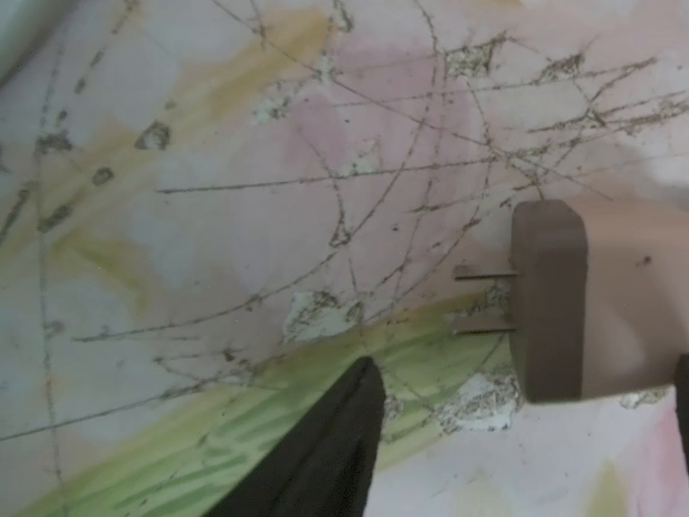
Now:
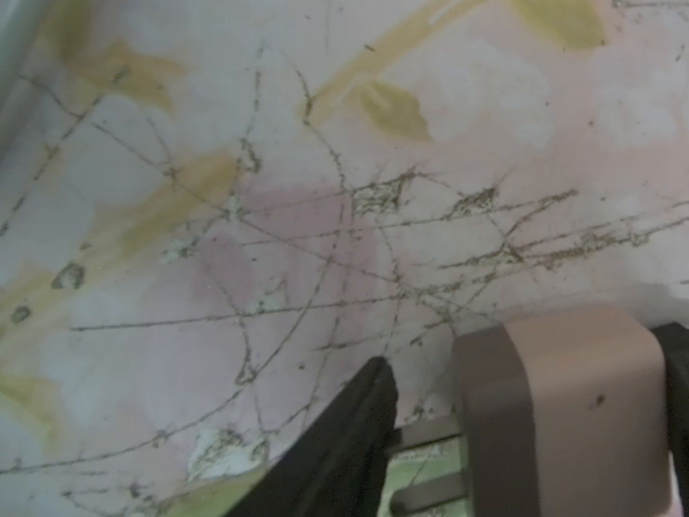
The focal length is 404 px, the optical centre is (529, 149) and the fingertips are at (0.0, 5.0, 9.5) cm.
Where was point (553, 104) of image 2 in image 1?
out of view
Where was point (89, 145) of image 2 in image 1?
out of view
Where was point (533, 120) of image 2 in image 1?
out of view
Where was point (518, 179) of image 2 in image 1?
[603, 46]
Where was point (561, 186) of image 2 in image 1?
[642, 54]
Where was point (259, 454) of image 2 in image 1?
[354, 315]
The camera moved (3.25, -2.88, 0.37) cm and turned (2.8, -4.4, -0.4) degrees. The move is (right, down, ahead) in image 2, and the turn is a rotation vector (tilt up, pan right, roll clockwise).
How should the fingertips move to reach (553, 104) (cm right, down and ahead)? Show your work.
Same point in image 1: out of view, so can't triangulate
Estimated depth: about 10.8 cm
Right of the camera = (x - centre x) * depth / focal length = (553 - 529) * 10.8 / 404 = 0.6 cm
Down from the camera = (y - centre y) * depth / focal length = (104 - 149) * 10.8 / 404 = -1.2 cm
Offset = (right, down, depth) - fingertips = (0.6, -1.2, 10.8) - (0.0, 5.0, 9.5) = (0.6, -6.2, 1.3) cm
Between the fingers? no
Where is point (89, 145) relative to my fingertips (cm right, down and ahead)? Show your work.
Same point in image 1: out of view, so can't triangulate
Estimated depth: about 10.1 cm
Right of the camera = (x - centre x) * depth / focal length = (89 - 529) * 10.1 / 404 = -11.0 cm
Down from the camera = (y - centre y) * depth / focal length = (145 - 149) * 10.1 / 404 = -0.1 cm
Offset = (right, down, depth) - fingertips = (-11.0, -0.1, 10.1) - (0.0, 5.0, 9.5) = (-11.0, -5.1, 0.6) cm
Between the fingers? no
